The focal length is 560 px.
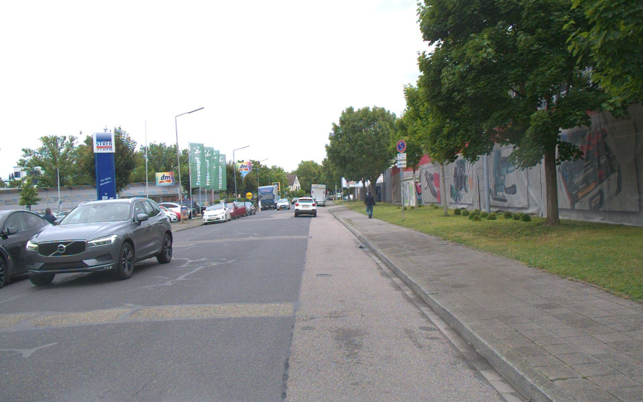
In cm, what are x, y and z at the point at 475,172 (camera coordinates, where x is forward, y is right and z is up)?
(3113, 860, 150)

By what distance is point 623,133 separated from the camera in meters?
16.2

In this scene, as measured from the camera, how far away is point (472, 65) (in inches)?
573

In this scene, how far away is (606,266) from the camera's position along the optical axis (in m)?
8.75

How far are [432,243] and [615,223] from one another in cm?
546

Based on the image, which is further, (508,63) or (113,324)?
(508,63)

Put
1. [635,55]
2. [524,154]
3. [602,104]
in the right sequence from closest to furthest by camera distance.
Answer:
[635,55] → [602,104] → [524,154]

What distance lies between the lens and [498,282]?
8.59m

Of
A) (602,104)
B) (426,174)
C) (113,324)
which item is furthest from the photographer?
(426,174)

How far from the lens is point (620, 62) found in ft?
25.0

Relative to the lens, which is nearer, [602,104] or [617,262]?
[617,262]

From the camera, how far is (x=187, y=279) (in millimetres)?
10843

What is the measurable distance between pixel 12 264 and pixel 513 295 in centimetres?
1023

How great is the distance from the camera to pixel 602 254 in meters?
9.97

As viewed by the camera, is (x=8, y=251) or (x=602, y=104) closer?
(x=8, y=251)

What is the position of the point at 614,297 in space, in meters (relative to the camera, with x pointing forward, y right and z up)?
(6.91, 3.64, -1.14)

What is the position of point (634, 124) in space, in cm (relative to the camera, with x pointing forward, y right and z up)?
(1568, 882, 206)

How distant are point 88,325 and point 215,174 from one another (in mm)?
52662

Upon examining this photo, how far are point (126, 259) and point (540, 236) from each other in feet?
32.8

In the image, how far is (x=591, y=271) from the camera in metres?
8.45

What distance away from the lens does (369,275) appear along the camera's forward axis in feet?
36.5

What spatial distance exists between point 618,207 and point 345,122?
150ft

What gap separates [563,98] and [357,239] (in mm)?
9308
